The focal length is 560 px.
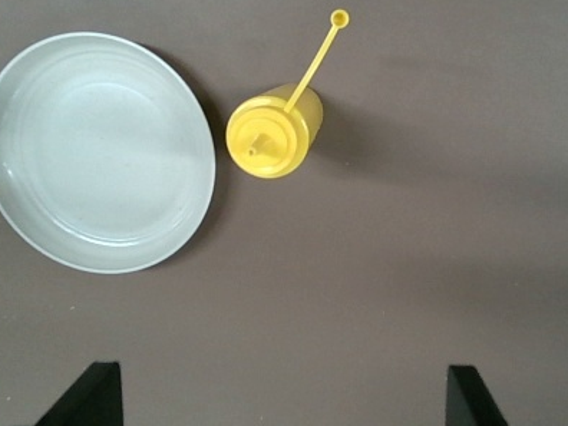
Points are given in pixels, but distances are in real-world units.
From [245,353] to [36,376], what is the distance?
20.8 centimetres

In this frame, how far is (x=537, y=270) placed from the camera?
17.66 inches

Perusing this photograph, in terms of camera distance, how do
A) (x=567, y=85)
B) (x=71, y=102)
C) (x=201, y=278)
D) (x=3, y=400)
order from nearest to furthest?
(x=567, y=85) → (x=71, y=102) → (x=201, y=278) → (x=3, y=400)

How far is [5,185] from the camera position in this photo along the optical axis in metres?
0.48

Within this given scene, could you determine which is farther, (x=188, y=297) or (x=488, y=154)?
(x=188, y=297)

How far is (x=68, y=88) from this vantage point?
1.518 ft

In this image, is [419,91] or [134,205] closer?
[419,91]

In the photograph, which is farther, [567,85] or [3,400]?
[3,400]

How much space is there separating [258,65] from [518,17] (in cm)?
20.3

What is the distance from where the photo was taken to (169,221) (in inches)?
18.84

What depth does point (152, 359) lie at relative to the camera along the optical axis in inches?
20.92

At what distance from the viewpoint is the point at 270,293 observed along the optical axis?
494 mm

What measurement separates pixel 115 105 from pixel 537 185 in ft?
1.14

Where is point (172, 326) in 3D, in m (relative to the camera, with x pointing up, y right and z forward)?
(-0.102, -0.099, 0.518)

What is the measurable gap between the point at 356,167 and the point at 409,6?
13.2 cm

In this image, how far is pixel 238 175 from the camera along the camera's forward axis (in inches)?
18.41

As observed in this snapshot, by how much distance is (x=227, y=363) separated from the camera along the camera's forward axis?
1.706ft

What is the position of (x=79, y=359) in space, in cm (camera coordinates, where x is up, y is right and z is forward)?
(-13.6, -19.0, 54.4)

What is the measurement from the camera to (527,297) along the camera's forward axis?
457 mm

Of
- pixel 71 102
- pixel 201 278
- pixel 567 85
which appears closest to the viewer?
pixel 567 85

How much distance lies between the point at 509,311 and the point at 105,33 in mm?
407

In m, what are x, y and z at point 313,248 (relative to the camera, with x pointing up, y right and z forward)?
(-0.030, 0.026, 0.475)

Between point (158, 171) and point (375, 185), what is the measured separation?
181 millimetres
